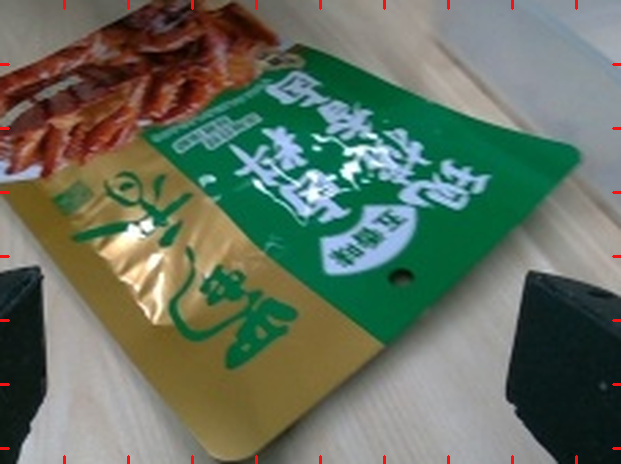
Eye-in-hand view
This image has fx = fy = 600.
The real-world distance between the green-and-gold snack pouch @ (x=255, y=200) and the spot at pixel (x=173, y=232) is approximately 1.3 inches.
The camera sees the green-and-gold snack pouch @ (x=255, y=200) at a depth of 8.6 inches.
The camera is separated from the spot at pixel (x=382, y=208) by 8.5 inches.
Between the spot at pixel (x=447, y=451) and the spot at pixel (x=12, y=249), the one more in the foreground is the spot at pixel (x=447, y=451).
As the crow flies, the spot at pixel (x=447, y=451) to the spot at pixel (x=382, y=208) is 3.3 inches.
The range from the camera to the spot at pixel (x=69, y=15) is 12.9 inches.
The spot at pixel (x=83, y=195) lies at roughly 8.8 inches from the camera.
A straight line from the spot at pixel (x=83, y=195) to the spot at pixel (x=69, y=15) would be 6.2 inches long.
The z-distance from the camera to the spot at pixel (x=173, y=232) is 8.2 inches.
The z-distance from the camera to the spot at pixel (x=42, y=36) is 12.3 inches.
